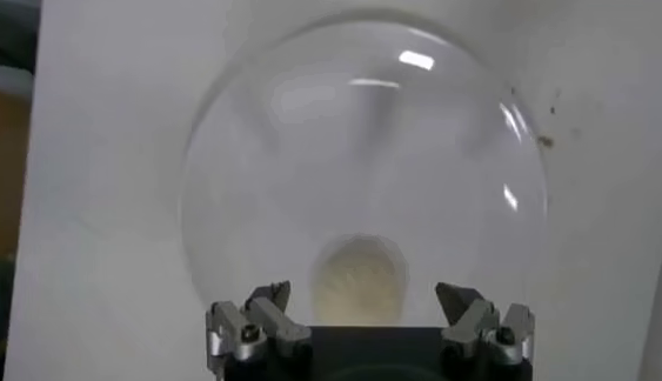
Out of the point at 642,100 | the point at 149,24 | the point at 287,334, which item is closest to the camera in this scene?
the point at 287,334

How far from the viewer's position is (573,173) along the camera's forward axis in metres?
0.362

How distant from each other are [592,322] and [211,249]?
1.238 feet

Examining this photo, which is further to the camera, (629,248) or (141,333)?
(629,248)

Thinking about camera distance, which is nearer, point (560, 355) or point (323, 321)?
point (323, 321)

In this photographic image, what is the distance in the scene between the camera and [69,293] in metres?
0.332

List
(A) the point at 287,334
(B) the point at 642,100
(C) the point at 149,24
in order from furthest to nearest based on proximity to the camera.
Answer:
(B) the point at 642,100, (C) the point at 149,24, (A) the point at 287,334

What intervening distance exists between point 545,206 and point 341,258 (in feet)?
0.640

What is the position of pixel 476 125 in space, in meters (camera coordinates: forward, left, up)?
(0.338, -0.130, 0.058)

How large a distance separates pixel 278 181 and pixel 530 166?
0.747ft

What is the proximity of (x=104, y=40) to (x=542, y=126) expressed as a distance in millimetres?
393

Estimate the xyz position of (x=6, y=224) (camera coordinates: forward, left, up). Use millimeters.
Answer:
(961, 789, -82)

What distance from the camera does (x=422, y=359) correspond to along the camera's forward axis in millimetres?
144

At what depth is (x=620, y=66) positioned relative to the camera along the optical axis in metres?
0.359

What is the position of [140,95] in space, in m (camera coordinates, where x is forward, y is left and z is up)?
(0.328, 0.159, 0.079)

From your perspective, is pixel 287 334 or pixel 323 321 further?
pixel 323 321

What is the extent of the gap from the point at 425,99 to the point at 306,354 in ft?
0.823

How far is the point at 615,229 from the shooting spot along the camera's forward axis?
0.369 m

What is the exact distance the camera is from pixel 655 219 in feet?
1.218

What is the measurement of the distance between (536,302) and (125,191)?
1.293 ft

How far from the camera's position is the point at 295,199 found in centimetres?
33.6

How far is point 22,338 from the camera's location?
33.1 cm

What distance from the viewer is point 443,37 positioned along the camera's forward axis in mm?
345
